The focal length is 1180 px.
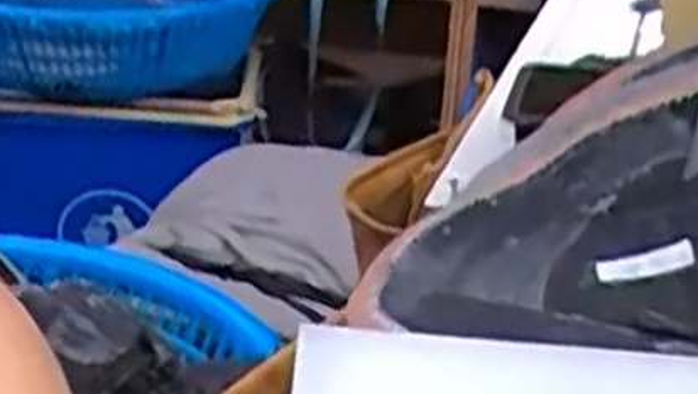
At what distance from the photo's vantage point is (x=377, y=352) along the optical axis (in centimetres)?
45.2

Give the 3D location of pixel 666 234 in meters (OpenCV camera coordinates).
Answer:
(0.152, 0.018, 0.567)

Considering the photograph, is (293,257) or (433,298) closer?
(433,298)

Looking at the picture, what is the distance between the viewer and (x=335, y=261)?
116.5cm

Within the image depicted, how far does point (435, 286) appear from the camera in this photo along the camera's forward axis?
22.85 inches

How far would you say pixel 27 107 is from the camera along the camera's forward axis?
162.9 cm

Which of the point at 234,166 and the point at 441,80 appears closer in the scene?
the point at 234,166

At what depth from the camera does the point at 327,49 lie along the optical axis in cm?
221.5

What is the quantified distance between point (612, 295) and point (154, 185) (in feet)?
3.877

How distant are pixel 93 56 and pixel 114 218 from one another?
26.7 cm

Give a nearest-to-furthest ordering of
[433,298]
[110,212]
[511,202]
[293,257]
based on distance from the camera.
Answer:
1. [433,298]
2. [511,202]
3. [293,257]
4. [110,212]

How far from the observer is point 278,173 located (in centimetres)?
130.6

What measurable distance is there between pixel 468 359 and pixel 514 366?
0.018 metres

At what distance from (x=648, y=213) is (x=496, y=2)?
1493mm

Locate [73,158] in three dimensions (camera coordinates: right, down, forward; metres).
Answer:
(-0.389, -0.055, 1.668)

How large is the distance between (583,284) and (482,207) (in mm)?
91

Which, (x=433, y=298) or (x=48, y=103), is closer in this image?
(x=433, y=298)

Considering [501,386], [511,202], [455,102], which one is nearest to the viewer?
[501,386]

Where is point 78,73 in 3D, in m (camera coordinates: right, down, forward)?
(-0.364, -0.166, 1.585)

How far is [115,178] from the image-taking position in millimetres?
1673

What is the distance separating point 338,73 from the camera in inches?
87.50

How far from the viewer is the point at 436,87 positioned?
2300 millimetres

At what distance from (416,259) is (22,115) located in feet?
3.790
